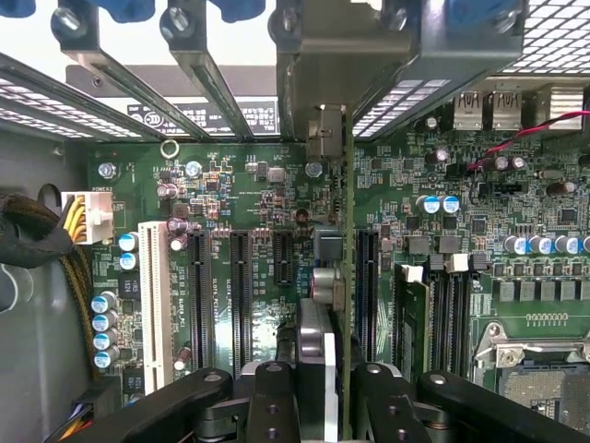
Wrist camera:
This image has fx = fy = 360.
The motherboard near 239,185 lies at roughly 7.0 inches from the camera.
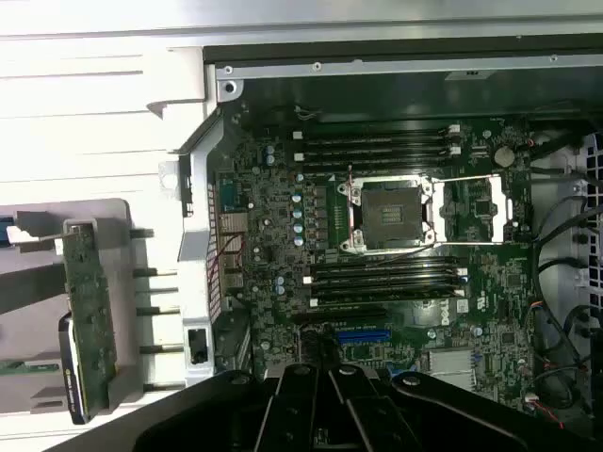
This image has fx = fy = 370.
The point at 523,353 lies at roughly 14.6 inches from the camera.
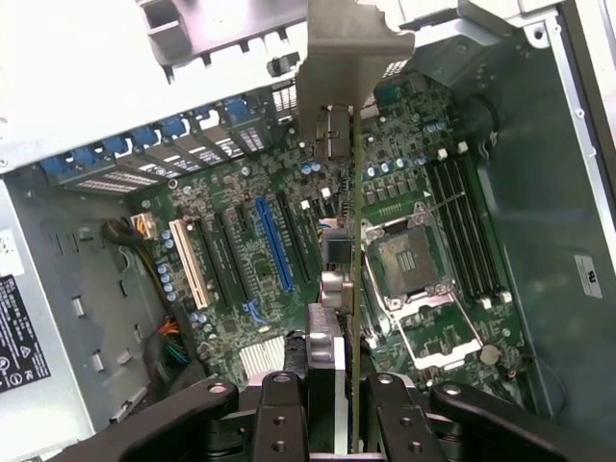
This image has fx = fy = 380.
The point at 383,101 lies at roughly 13.9 inches from the camera.
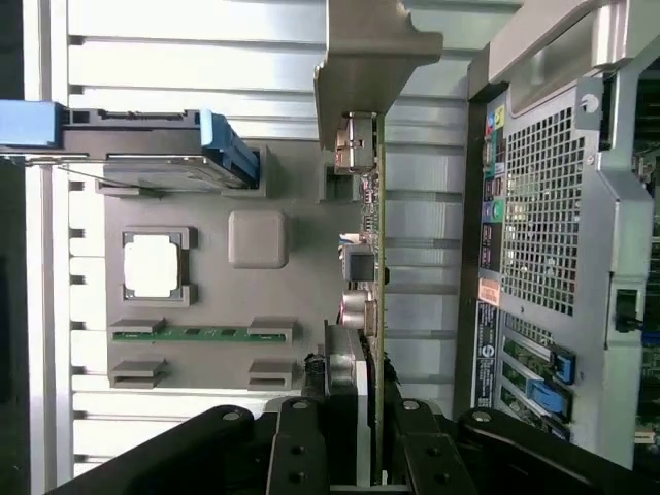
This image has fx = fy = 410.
The point at 222,283 lies at roughly 13.5 inches from the camera.
